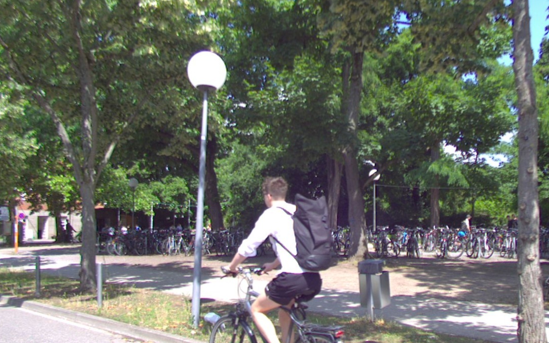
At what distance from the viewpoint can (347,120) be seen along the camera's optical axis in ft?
43.1

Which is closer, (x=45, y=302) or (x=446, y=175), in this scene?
(x=45, y=302)

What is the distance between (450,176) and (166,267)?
1801cm

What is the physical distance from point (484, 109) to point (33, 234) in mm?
53491

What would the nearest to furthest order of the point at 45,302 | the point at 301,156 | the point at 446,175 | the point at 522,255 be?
the point at 522,255, the point at 45,302, the point at 301,156, the point at 446,175

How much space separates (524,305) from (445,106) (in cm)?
548

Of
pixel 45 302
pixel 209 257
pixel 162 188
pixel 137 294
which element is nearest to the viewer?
pixel 45 302

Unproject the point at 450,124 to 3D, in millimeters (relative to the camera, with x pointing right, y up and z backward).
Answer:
(4417, 1137, -12455)

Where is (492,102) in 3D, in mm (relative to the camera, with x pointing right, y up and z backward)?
(5212, 1610, -11826)

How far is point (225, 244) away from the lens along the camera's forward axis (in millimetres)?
20648

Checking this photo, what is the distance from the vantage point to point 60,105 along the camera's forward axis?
13264 millimetres

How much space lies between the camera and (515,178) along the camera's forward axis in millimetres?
31865

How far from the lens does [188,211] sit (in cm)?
4438

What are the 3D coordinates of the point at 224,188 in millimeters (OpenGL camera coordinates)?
(-3603, -1256, -37427)

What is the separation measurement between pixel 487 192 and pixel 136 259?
74.5ft

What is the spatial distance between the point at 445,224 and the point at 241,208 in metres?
15.7

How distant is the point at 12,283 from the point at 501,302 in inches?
481

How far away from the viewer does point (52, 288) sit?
1187 cm

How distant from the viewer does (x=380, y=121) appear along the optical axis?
104 feet

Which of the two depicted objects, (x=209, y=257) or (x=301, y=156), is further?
(x=209, y=257)

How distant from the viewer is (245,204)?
3558 cm

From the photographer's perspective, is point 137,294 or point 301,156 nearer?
point 137,294

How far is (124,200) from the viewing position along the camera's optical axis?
36.9 m
